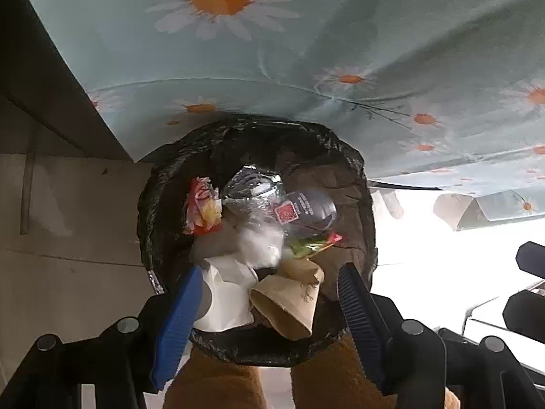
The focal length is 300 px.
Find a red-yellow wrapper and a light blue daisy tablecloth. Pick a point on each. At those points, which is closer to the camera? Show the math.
Red-yellow wrapper: at (202, 206), depth ≈ 31.3 cm
Light blue daisy tablecloth: at (319, 21), depth ≈ 10.8 cm
Depths: 10.8 < 31.3
Answer: light blue daisy tablecloth
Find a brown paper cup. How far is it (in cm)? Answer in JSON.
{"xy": [290, 308], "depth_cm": 27.4}
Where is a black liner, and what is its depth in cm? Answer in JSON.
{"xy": [158, 211], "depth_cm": 23.4}
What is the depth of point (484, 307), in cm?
115.9
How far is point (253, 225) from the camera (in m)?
0.321
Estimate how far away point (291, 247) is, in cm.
32.6
